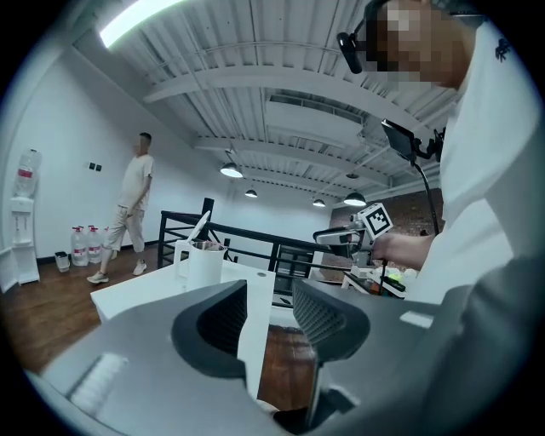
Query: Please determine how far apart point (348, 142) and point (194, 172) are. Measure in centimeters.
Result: Close to 379.3 centimeters.
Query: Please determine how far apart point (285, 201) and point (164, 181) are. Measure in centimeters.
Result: Close to 386.9 centimeters.
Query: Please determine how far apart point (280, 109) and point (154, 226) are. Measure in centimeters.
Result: Close to 331.5 centimeters.
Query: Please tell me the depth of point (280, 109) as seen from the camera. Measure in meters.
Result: The camera is 1.469 meters from point (280, 109).
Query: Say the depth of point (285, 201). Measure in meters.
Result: Roughly 4.875 meters from the viewpoint.
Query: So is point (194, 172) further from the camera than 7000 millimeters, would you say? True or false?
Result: False
